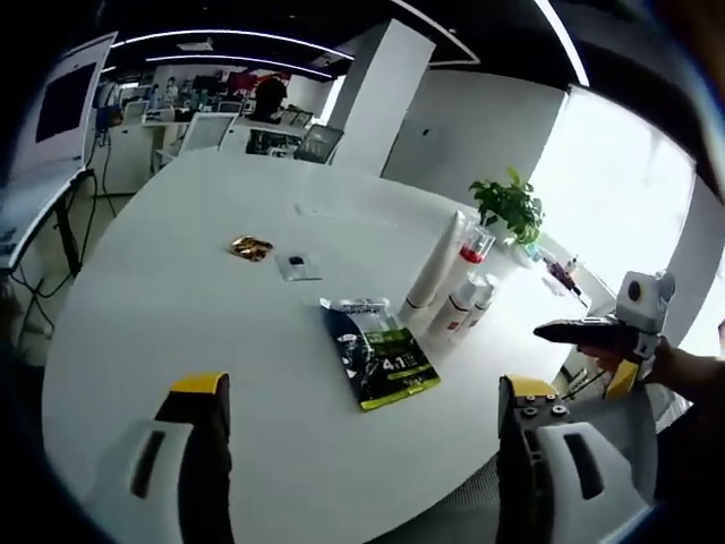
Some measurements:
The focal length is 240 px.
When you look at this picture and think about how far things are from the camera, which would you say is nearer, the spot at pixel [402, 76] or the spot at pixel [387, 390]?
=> the spot at pixel [387, 390]
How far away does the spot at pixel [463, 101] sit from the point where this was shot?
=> ~2497mm
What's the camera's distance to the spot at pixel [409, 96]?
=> ~2450mm
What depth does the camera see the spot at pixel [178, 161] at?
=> ~592mm
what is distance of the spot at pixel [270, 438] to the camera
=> ~161mm
